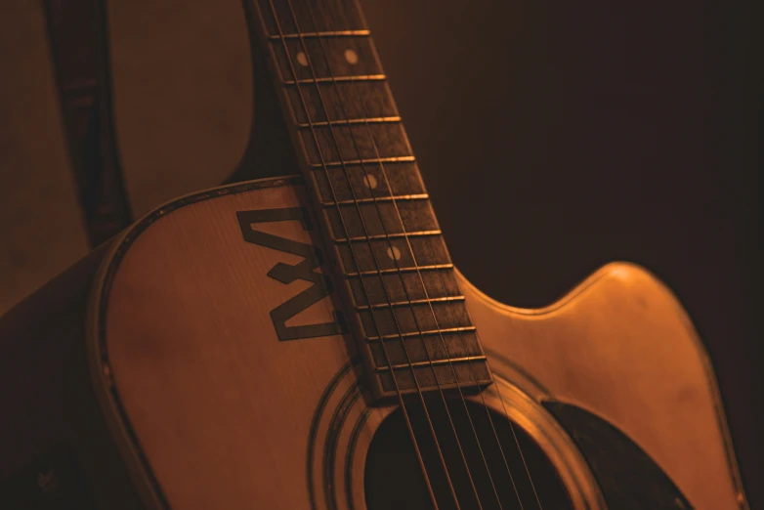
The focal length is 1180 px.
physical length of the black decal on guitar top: 5.9 cm
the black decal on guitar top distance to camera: 51.2 cm
